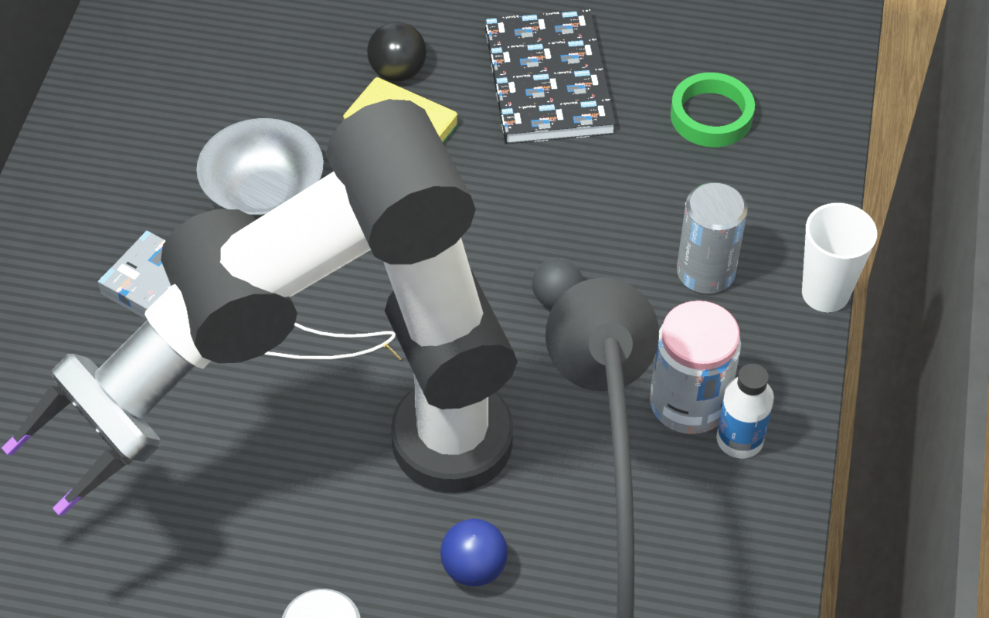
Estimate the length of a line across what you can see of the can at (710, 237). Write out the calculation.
True size ~ 6.4 cm
Endpoints: (682, 232), (740, 243)
Apparent size = sqrt((740 - 682)**2 + (243 - 232)**2) = 59 px
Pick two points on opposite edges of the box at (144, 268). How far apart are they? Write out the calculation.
True size ~ 9.0 cm
Endpoints: (120, 304), (164, 240)
Apparent size = sqrt((164 - 120)**2 + (304 - 240)**2) = 78 px
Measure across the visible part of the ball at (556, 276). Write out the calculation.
True size ~ 5.5 cm
Endpoints: (535, 295), (573, 262)
Apparent size = sqrt((573 - 535)**2 + (295 - 262)**2) = 50 px
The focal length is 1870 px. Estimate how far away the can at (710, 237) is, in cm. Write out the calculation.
Distance = focal length * true size / apparent size = 1870 * 6.4 / 59 = 202.8 cm
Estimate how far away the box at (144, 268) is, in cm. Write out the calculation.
Distance = focal length * true size / apparent size = 1870 * 9.0 / 78 = 215.8 cm
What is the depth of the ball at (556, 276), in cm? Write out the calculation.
Distance = focal length * true size / apparent size = 1870 * 5.5 / 50 = 205.7 cm
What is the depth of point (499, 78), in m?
2.253
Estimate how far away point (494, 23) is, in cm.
230.7
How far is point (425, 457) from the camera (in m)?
1.918
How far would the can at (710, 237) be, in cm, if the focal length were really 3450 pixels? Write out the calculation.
Distance = focal length * true size / apparent size = 3450 * 6.4 / 59 = 374.2 cm
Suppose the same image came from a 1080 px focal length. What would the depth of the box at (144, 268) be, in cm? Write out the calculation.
Distance = focal length * true size / apparent size = 1080 * 9.0 / 78 = 124.6 cm
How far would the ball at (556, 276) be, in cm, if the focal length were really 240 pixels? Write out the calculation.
Distance = focal length * true size / apparent size = 240 * 5.5 / 50 = 26.4 cm
